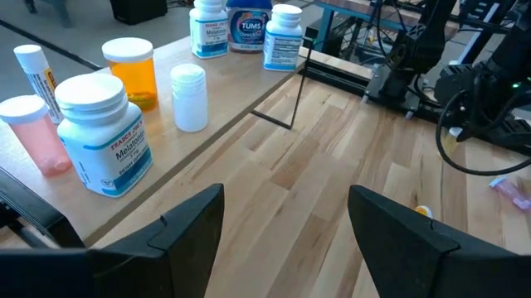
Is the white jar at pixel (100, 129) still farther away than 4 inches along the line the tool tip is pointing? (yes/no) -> No.
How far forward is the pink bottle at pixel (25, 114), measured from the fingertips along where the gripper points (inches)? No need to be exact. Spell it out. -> Three inches.
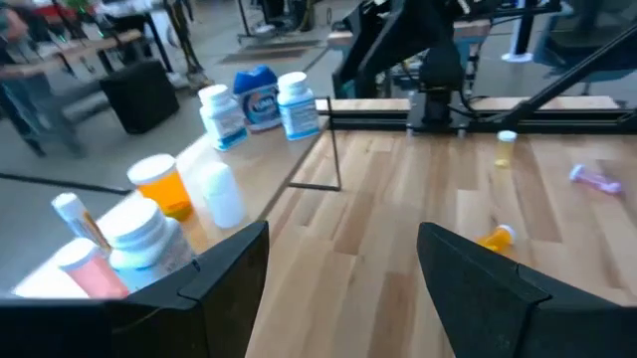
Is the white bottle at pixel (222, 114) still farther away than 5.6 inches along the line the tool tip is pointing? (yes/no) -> Yes.
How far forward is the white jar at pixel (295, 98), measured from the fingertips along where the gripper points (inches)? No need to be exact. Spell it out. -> Fourteen inches.
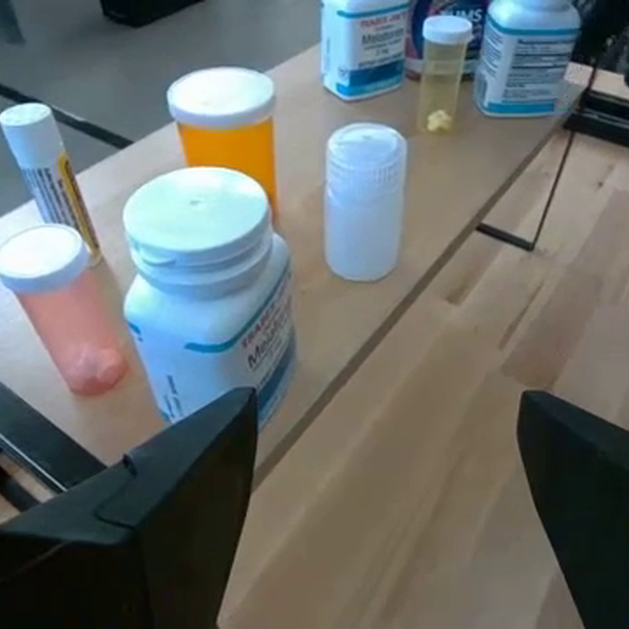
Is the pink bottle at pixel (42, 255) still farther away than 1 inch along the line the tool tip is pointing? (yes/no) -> Yes.
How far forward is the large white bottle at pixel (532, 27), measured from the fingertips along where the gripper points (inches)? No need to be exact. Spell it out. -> Eleven inches.
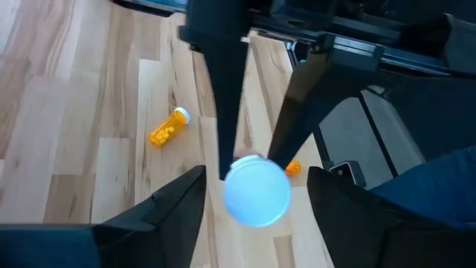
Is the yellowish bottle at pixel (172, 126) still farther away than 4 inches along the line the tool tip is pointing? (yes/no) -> Yes.
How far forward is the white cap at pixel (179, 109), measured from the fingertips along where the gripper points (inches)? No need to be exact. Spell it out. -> Ten inches.
